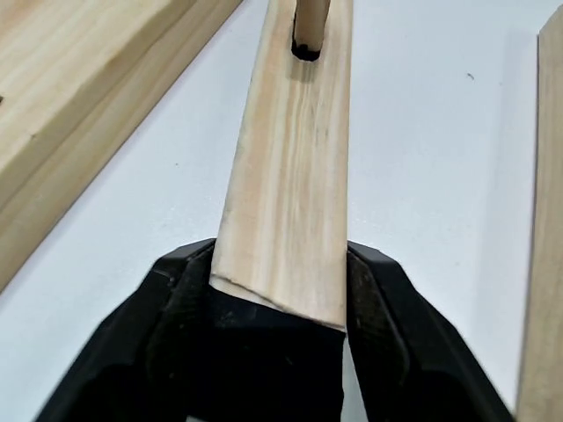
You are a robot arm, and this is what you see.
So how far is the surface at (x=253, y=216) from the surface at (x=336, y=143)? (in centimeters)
Estimated: 4.4cm.
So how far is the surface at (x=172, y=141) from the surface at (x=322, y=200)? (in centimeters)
Estimated: 7.5cm.
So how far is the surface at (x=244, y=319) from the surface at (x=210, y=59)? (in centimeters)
Estimated: 13.0cm.
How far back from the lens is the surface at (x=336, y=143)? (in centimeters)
10.0cm.
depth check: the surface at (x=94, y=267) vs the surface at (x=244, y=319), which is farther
Farther: the surface at (x=94, y=267)
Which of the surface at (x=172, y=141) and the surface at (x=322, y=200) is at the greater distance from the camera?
The more distant is the surface at (x=172, y=141).
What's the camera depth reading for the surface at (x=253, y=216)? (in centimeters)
Roughly 8.4cm.
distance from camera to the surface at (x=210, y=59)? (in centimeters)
It's roughly 13.7cm from the lens.
